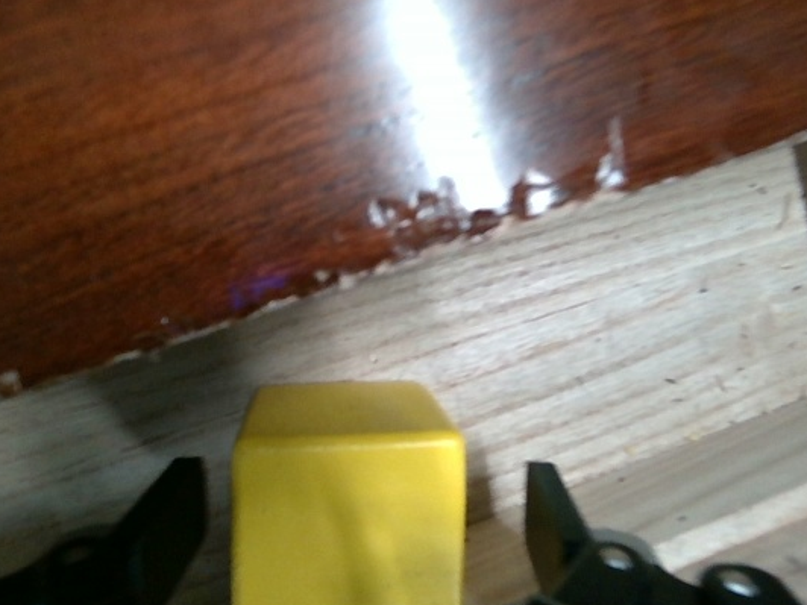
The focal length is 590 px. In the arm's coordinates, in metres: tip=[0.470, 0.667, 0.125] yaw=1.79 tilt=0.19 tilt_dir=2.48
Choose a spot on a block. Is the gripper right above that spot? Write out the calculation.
Block: at (348, 508)
Where the gripper would land: (370, 479)
Offset right in the picture ≈ -0.009 m
Offset up in the picture ≈ 0.012 m (measured parallel to the ground, though from here the point appears below the landing spot)
Picture right, in the arm's axes = (cos(yaw), sin(yaw)) = (cos(1.79), sin(1.79)) = (-0.217, 0.976)
Picture up, in the arm's axes = (-sin(yaw), cos(yaw)) = (-0.976, -0.217)
Move = offset right * picture right + offset up * picture up = -0.009 * (-0.217, 0.976) + 0.012 * (-0.976, -0.217) = (-0.010, -0.011) m
New position = tip + move = (0.470, 0.667) + (-0.010, -0.011) = (0.460, 0.656) m
Length of the move = sqrt((-0.010)^2 + (-0.011)^2) = 0.015 m
Lined up (within 0.02 m)? 0.015 < 0.02, so yes
